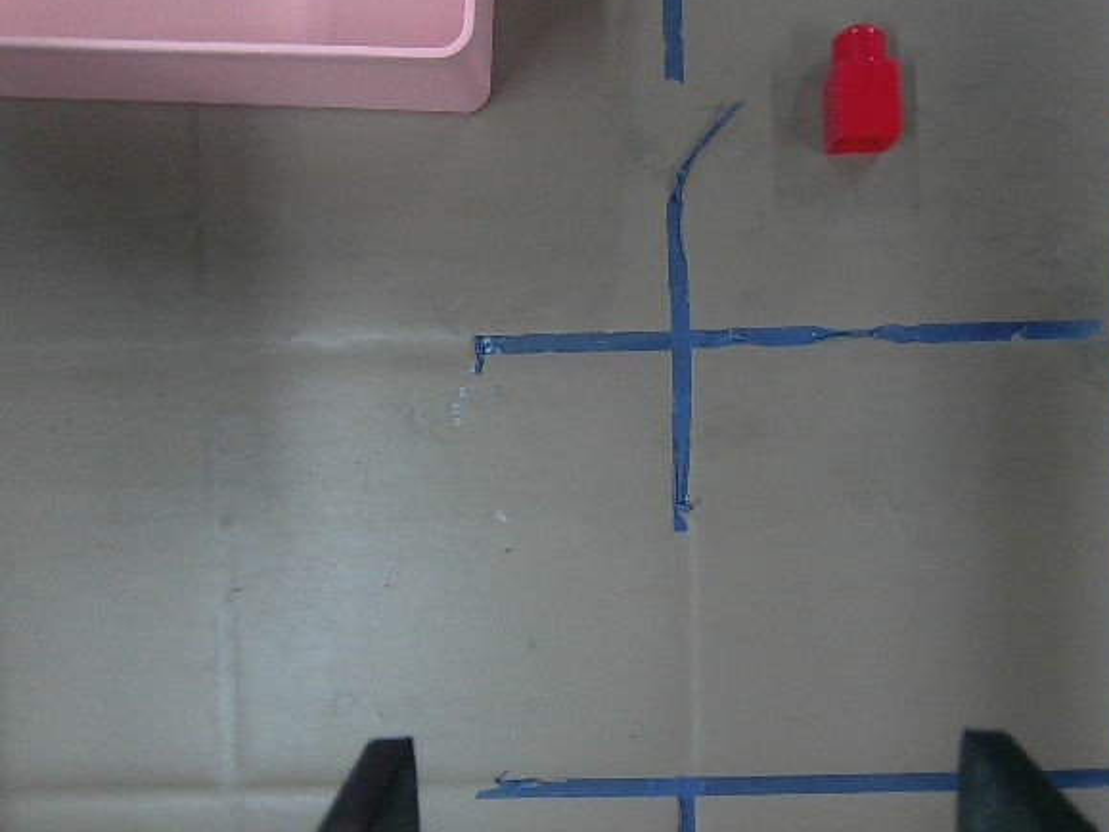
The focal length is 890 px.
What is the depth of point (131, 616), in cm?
48.2
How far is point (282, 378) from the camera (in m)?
0.476
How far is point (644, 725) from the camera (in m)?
0.481
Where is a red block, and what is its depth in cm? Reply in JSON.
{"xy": [859, 91], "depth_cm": 43.4}
